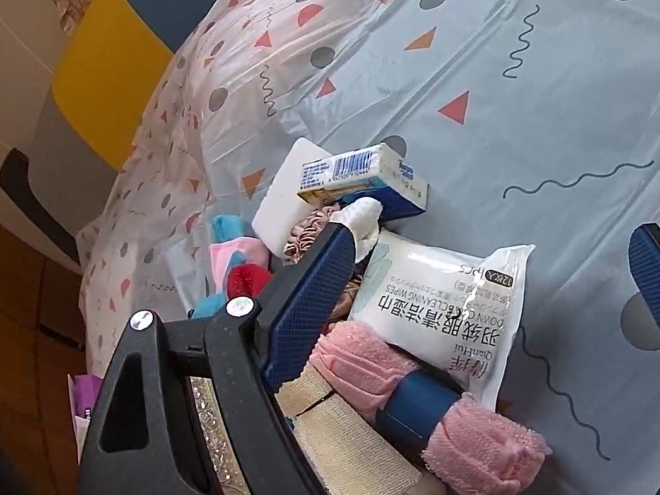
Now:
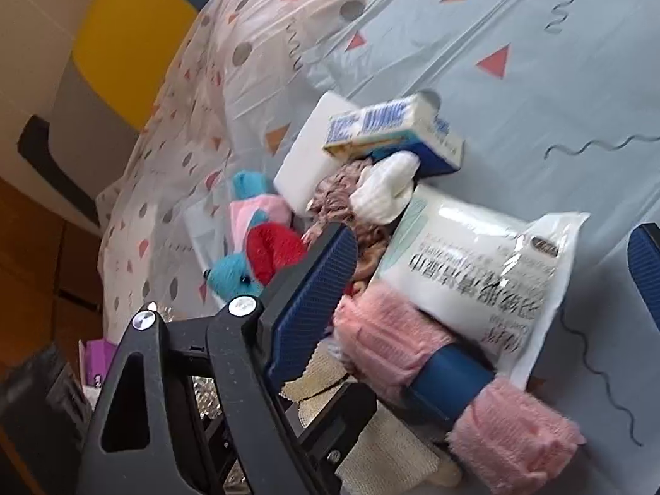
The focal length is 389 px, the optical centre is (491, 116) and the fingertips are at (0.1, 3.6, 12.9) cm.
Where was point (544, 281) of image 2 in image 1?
[501, 311]
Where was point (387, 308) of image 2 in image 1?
[357, 339]
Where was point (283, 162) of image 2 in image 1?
[260, 206]
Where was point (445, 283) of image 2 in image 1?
[410, 318]
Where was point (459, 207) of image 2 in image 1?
[419, 249]
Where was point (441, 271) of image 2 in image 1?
[406, 308]
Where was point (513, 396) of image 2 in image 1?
[479, 412]
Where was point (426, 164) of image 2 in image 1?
[392, 208]
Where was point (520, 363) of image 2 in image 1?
[488, 388]
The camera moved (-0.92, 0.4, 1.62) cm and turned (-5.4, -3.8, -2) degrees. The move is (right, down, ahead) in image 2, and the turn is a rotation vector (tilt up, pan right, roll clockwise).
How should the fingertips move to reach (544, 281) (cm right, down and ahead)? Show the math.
In image 1: (501, 311)
Lens distortion: too large to triangulate
Depth ~ 15.9 cm
Right of the camera ~ 2.3 cm
Down from the camera ~ 7.3 cm
Offset = (right, down, depth) - fingertips = (2.3, 7.3, 15.9) - (0.1, 3.6, 12.9) = (2.2, 3.7, 3.0) cm
Is that point where the fingertips would close? no
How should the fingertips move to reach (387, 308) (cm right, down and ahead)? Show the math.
In image 1: (357, 339)
Lens distortion: too large to triangulate
Depth ~ 15.8 cm
Right of the camera ~ -4.7 cm
Down from the camera ~ 8.8 cm
Offset = (right, down, depth) - fingertips = (-4.7, 8.8, 15.8) - (0.1, 3.6, 12.9) = (-4.8, 5.2, 2.9) cm
Is that point where the fingertips would close? no
